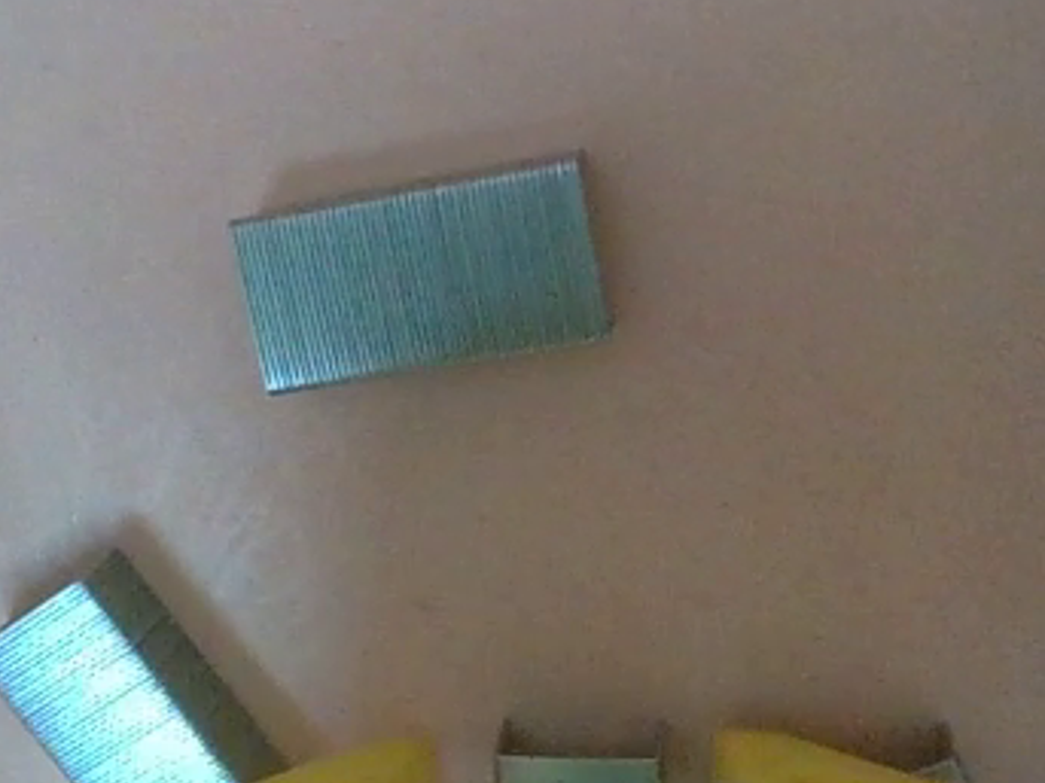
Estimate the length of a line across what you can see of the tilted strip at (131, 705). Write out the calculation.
Real size ≈ 1.4 cm
Endpoints: (57, 763), (199, 653)
Size in the image = √((199 - 57)² + (763 - 653)²) = 180 px
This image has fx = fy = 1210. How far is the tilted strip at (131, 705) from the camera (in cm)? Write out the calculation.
Depth = focal length × real size / size in the image = 1210 × 1.4 / 180 = 9.4 cm
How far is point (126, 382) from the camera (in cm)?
9.2
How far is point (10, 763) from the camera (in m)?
0.100
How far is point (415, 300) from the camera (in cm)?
8.6
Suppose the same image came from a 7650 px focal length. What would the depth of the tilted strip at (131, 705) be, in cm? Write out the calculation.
Depth = focal length × real size / size in the image = 7650 × 1.4 / 180 = 59.5 cm
